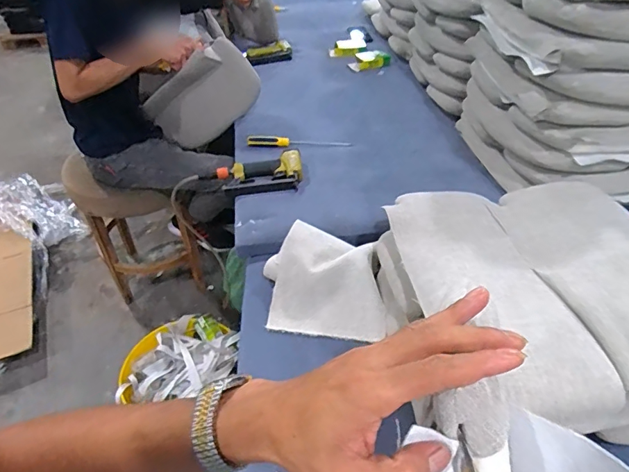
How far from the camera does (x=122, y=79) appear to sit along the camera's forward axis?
4.018ft

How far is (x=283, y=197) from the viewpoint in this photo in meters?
1.056

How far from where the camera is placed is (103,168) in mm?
1374

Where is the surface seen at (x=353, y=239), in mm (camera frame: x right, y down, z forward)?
(83, 7, 957)

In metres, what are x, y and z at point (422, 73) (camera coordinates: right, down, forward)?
(0.347, -0.523, 1.421)

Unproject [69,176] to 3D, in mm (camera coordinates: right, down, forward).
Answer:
(-822, -199, 1482)

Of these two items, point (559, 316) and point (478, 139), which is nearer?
point (559, 316)

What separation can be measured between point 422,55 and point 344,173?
21.91 inches

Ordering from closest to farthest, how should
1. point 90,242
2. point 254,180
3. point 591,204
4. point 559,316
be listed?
point 559,316 < point 591,204 < point 254,180 < point 90,242

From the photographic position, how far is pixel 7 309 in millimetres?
1723

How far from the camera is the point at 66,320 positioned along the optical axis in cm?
182.5

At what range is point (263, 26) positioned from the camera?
1.783 m

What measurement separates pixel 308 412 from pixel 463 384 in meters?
0.088

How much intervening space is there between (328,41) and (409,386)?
1.844 metres

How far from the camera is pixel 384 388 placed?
0.794ft

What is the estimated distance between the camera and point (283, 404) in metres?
0.270

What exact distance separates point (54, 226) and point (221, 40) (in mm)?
1445

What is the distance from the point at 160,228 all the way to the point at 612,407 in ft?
6.880

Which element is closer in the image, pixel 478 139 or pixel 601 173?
pixel 601 173

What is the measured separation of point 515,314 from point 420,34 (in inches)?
42.23

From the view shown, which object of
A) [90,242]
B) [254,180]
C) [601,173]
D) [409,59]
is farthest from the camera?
[90,242]

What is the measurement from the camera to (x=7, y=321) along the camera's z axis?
1685mm
